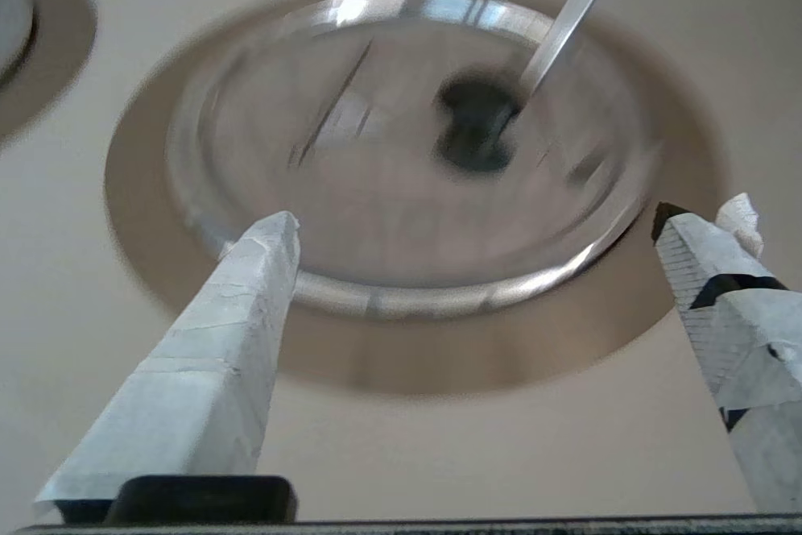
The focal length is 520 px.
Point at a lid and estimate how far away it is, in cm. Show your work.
Pixel: (313, 118)
Edges: (169, 164), (650, 143)
Span in pixels = √((650 − 169)² + (164 − 143)²) = 481 px
Actual span ≈ 23.9 cm
Distance from the camera = focal length × actual span ÷ span in pixels = 520 × 23.9 ÷ 481 = 25.8 cm
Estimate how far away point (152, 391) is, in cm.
7.3
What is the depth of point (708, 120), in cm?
28.2
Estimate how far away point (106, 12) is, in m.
0.346
